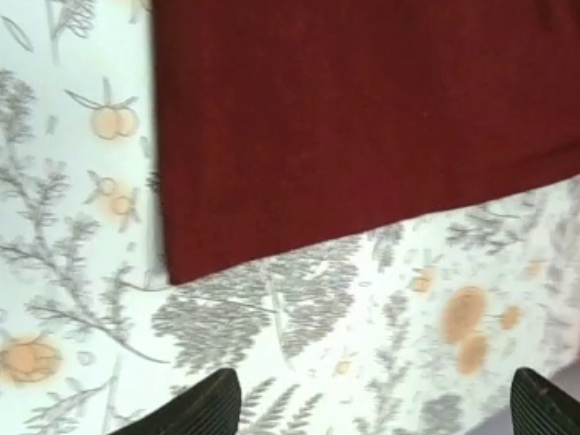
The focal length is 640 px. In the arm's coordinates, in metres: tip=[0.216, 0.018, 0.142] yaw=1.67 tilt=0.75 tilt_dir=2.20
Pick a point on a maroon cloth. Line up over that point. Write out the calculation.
Maroon cloth: at (373, 62)
Going straight down, the gripper lands at: (153, 209)
Offset right in the picture ≈ 0.105 m
Offset up in the picture ≈ 0.042 m
Picture right, in the arm's axes = (cos(yaw), sin(yaw)) = (cos(1.67), sin(1.67)) = (-0.099, 0.995)
Picture up, in the arm's axes = (-sin(yaw), cos(yaw)) = (-0.995, -0.099)
Move = offset right × picture right + offset up × picture up = 0.105 × (-0.099, 0.995) + 0.042 × (-0.995, -0.099) = (-0.052, 0.100) m
New position = tip + move = (0.216, 0.018) + (-0.052, 0.100) = (0.164, 0.118) m
Length of the move = √((-0.052)² + 0.100²) = 0.113 m
Lined up before moving (within 0.02 m)? 0.113 ≥ 0.02, so no
